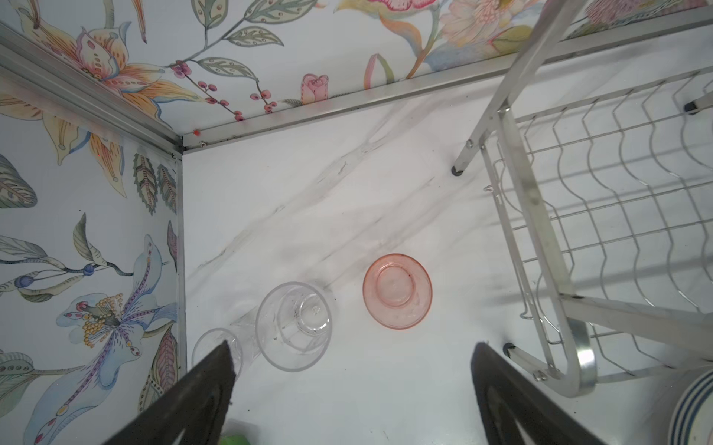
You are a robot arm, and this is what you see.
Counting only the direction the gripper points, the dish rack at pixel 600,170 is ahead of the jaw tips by 25.9 centimeters.
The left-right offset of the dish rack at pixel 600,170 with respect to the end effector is 33.5 centimeters right.
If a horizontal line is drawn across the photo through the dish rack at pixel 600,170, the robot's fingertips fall below it.
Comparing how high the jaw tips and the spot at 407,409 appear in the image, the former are higher.
